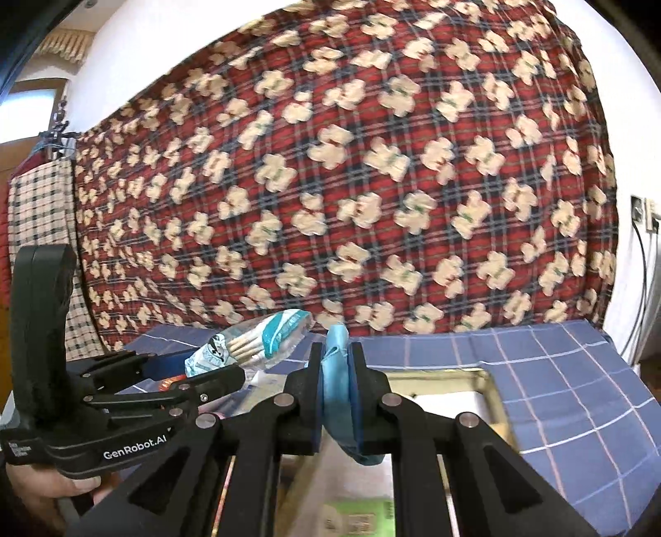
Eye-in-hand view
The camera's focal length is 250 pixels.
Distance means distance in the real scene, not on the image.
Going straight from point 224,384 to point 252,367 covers 23 mm.
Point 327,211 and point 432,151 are 212 mm apart.
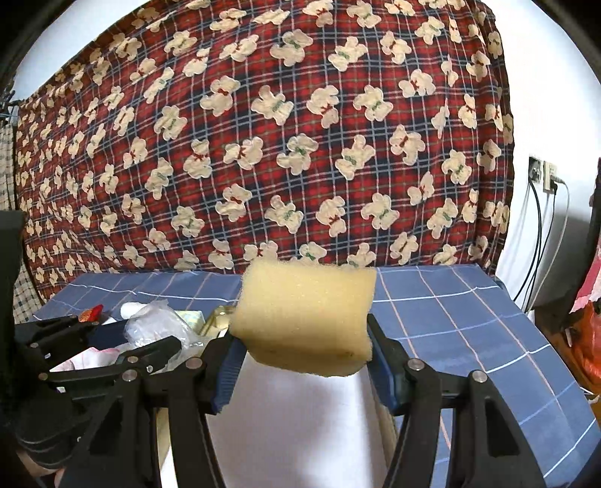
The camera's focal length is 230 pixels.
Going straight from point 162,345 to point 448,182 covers 517 mm.
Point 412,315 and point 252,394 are 262 mm apart.
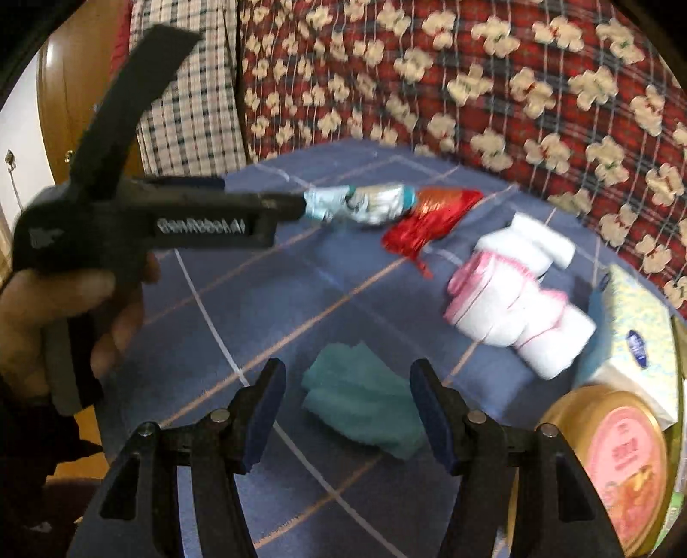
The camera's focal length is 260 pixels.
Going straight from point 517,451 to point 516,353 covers 111 mm.
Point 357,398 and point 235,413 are 67 mm apart.
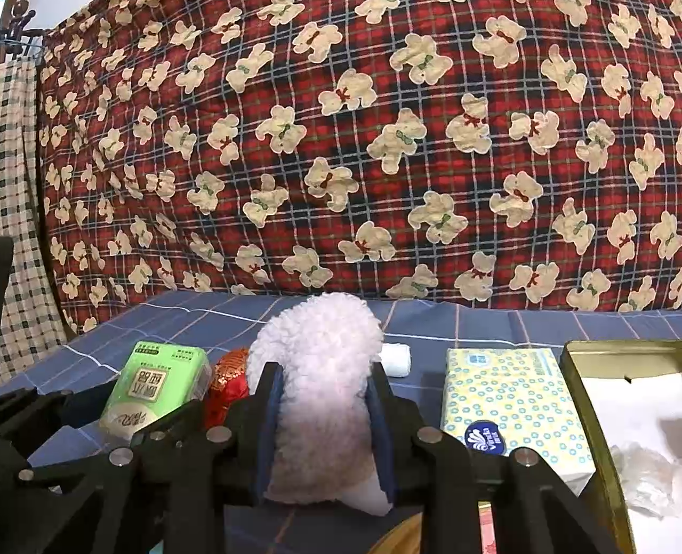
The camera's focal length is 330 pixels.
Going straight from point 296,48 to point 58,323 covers 932 mm.
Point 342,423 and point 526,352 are 192 mm apart.
